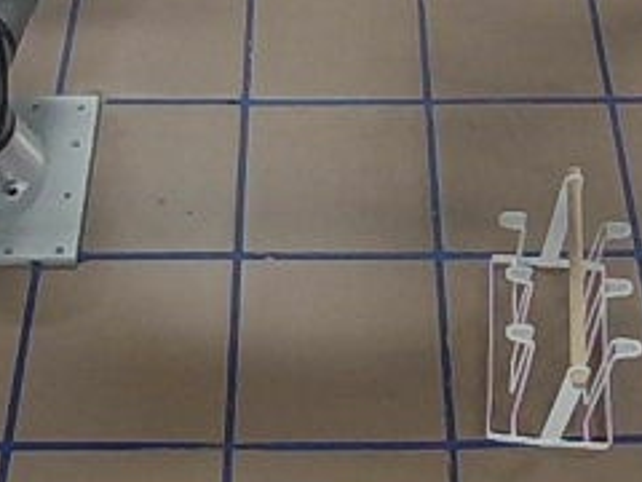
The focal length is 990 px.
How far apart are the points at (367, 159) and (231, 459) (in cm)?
42.9
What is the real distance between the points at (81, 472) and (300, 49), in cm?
64.3
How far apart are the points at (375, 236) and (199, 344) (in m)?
0.251
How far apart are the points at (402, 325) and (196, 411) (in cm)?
25.3
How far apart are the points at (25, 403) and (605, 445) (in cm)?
63.4
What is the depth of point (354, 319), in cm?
114.1
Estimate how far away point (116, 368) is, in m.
1.113
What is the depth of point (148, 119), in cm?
128.7
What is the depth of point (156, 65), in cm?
133.3
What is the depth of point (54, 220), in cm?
119.2
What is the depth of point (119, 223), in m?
1.211
